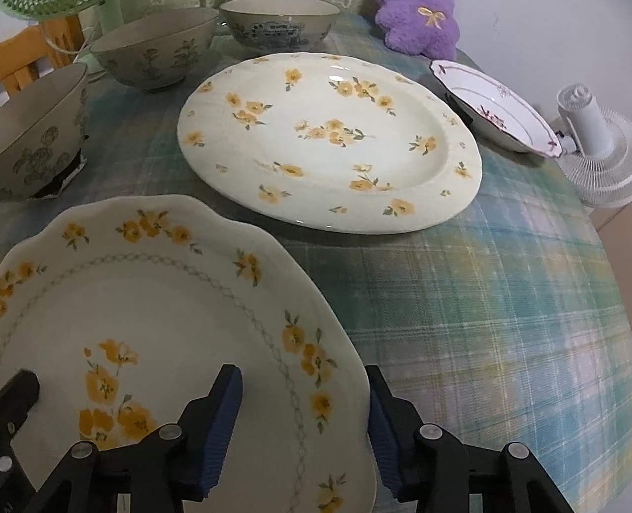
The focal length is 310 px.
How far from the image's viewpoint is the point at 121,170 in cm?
18.3

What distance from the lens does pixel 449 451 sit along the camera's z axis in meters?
0.062

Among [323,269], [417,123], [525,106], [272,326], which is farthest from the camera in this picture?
[525,106]

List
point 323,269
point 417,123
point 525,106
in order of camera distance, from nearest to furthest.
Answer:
point 323,269, point 417,123, point 525,106

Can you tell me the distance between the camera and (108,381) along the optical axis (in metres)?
0.108

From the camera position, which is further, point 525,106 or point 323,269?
point 525,106

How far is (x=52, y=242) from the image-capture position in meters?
0.114

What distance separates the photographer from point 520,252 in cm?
19.3

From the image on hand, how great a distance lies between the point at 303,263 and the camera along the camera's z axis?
0.161 meters

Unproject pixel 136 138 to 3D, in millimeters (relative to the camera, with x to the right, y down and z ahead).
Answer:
(-141, -100, 203)

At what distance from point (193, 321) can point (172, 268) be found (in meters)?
0.027

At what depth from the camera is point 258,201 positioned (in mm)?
139

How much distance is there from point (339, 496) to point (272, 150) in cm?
19.3

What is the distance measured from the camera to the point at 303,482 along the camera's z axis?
0.090 meters

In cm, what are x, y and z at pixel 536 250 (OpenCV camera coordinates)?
(17.5, -1.1, 19.8)

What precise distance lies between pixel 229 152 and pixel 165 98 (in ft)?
0.508

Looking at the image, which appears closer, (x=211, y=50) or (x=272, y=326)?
(x=272, y=326)

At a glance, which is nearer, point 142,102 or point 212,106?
point 212,106

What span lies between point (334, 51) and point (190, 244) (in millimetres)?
334

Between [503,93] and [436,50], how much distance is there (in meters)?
0.122

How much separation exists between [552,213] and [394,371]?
0.764ft

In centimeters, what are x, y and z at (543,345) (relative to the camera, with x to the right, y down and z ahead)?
(15.3, 5.3, 15.7)

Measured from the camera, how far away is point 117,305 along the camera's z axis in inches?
4.87
